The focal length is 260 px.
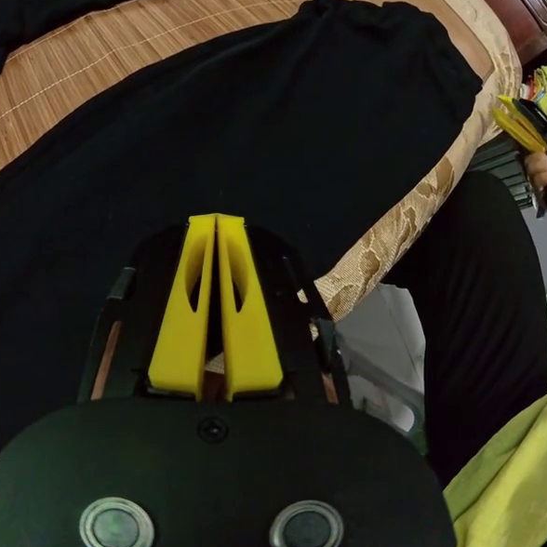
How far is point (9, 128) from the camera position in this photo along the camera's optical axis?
143mm

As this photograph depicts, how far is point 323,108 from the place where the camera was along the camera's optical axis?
10.33 inches

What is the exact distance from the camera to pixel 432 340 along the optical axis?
0.515 metres

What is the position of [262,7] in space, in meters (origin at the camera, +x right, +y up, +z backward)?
(0.010, 0.368, -0.248)

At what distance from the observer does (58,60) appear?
155 millimetres

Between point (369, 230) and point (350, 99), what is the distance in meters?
0.164

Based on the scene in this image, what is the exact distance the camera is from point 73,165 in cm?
16.9

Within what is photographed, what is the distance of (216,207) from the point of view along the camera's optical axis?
21.8 centimetres

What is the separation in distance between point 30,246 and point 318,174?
0.285 metres

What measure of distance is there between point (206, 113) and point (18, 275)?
230mm

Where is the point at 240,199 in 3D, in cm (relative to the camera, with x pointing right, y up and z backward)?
(-2.8, 6.6, -22.7)

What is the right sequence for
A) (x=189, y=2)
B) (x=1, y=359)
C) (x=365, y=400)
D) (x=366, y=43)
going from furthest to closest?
(x=365, y=400), (x=366, y=43), (x=189, y=2), (x=1, y=359)

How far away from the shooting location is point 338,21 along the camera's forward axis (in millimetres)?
271

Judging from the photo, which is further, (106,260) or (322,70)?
(322,70)

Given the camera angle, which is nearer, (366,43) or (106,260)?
(106,260)

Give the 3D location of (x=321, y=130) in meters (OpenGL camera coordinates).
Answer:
(0.059, 0.152, -0.261)

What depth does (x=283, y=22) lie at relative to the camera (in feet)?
0.790

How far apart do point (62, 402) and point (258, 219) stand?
24.6 centimetres

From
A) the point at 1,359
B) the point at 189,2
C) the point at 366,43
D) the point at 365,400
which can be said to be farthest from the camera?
the point at 365,400

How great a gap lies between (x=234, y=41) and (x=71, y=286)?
31.2 cm

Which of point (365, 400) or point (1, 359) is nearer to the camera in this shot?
point (1, 359)

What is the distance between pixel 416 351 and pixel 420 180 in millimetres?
1351

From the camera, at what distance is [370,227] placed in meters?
0.288
